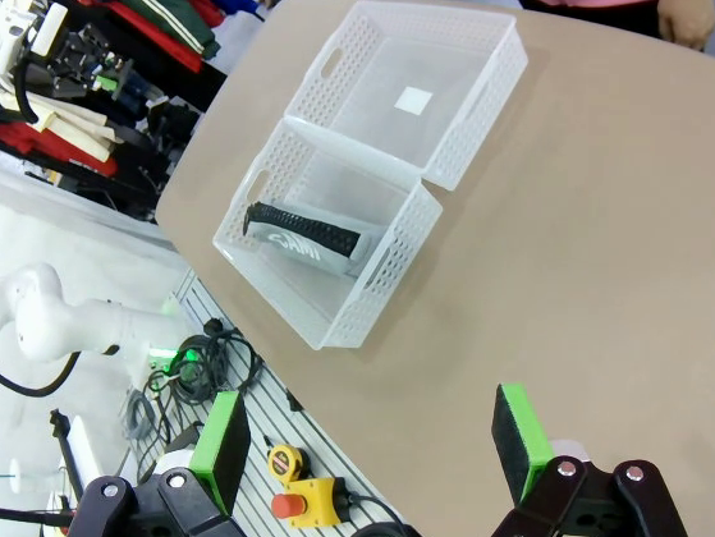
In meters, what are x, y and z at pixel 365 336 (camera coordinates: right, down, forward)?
(0.009, 0.080, 0.539)

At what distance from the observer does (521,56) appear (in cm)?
48.4

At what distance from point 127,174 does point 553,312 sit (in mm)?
2523

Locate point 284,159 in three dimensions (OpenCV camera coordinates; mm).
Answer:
(-108, -162, 673)

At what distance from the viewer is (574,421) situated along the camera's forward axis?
0.371m

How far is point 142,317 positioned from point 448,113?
0.758 metres

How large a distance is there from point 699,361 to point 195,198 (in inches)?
34.36

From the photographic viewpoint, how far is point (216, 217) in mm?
816

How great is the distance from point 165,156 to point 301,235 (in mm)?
2674

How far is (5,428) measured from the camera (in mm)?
1212

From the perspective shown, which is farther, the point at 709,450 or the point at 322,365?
the point at 322,365

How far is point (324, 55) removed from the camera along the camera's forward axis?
63.3cm

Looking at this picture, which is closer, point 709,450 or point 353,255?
point 709,450

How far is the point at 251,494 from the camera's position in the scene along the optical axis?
30.31 inches

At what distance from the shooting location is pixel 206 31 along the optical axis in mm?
1597

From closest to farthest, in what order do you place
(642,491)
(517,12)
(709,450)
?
(642,491) → (709,450) → (517,12)

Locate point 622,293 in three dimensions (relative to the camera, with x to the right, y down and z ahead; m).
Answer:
(0.241, 0.023, 0.376)

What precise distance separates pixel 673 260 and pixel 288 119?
0.510 meters

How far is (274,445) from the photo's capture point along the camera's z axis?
0.770m

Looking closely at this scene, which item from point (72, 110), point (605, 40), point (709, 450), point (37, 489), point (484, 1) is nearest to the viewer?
point (709, 450)

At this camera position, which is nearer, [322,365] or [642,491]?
[642,491]

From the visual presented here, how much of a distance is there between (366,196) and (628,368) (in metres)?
0.382

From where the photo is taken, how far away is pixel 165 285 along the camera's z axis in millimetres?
2093
